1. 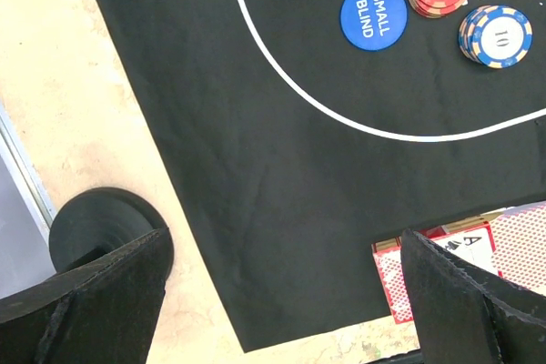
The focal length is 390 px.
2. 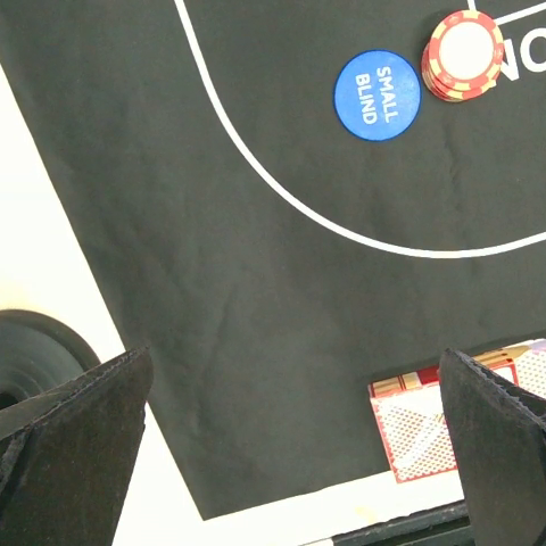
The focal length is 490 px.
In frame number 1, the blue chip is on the right.
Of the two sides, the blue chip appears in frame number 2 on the right.
